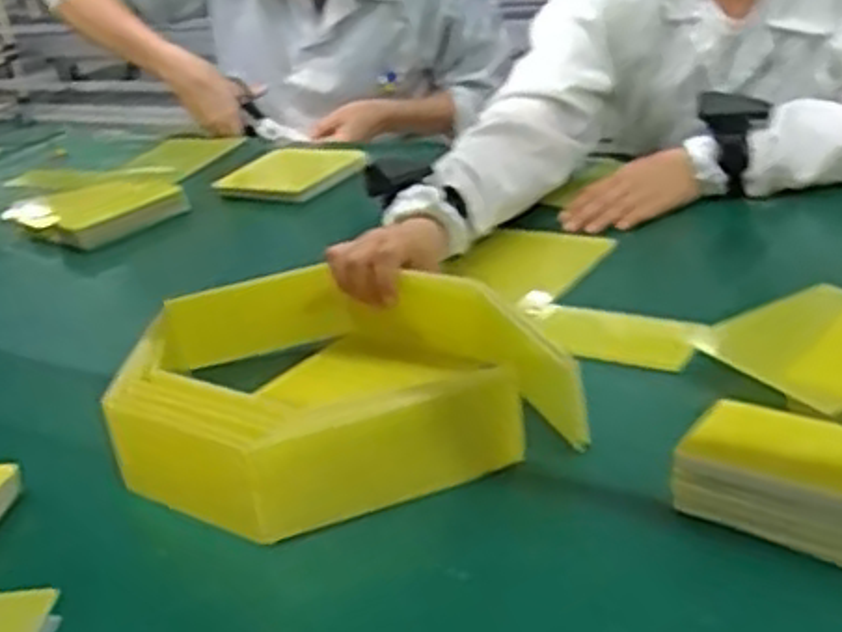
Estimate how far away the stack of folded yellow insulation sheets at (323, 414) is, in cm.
77.9
